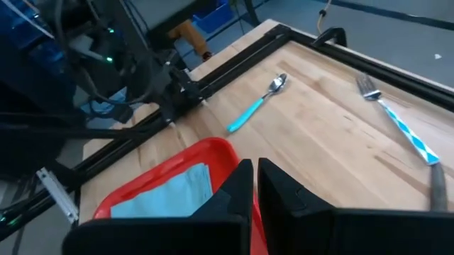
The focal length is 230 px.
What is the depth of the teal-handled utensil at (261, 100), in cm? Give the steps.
True size ≈ 18.9 cm
Edge pixels: (230, 132), (286, 76)
Size in the image = √((286 − 230)² + (132 − 76)²) = 79 px
Distance = focal length × true size ÷ size in the image = 230 × 18.9 ÷ 79 = 55.0 cm
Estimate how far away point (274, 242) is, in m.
0.073
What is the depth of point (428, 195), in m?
0.308
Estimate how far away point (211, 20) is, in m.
2.748
